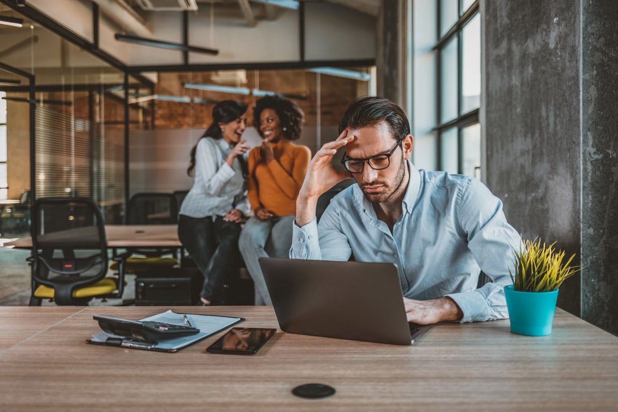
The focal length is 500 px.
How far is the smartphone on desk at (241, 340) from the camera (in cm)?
118.9
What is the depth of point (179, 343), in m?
1.242
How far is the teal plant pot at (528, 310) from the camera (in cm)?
120.9
